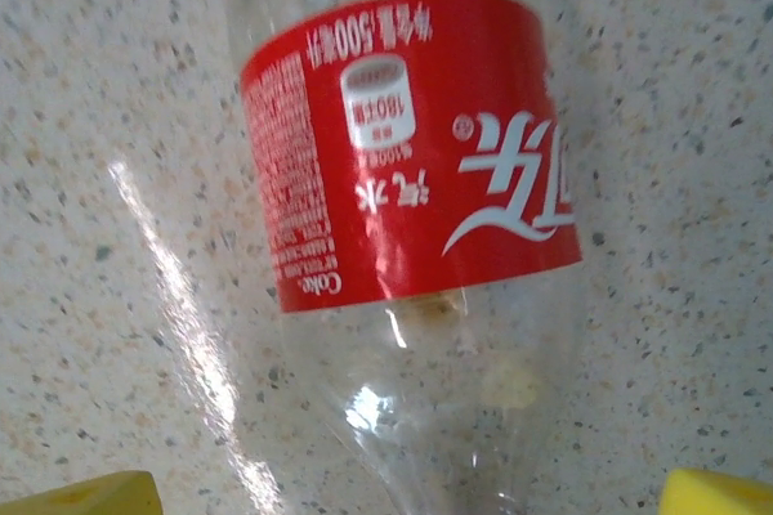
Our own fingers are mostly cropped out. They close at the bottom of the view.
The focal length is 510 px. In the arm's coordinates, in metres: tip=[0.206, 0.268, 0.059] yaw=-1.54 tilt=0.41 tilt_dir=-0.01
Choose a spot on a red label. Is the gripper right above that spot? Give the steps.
Red label: at (398, 148)
Spot straight below the gripper: (406, 468)
Gap right in the image ≈ -0.001 m
Gap up in the image ≈ 0.060 m
Image right, in the arm's axes = (cos(yaw), sin(yaw)) = (cos(-1.54), sin(-1.54)) = (0.031, -1.000)
Image up, in the arm's axes = (-sin(yaw), cos(yaw)) = (1.000, 0.031)
Move = gap right × image right + gap up × image up = -0.001 × (0.031, -1.000) + 0.060 × (1.000, 0.031) = (0.060, 0.003) m
Target = tip + move = (0.206, 0.268) + (0.060, 0.003) = (0.266, 0.271) m
Distance to move = √(0.060² + 0.003²) = 0.060 m
Lined up (within 0.02 m)? 0.060 ≥ 0.02, so no
